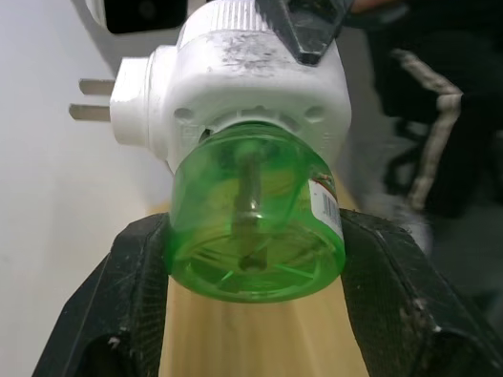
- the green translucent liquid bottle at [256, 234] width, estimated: 1.5 in.
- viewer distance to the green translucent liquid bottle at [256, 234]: 3.1 in.
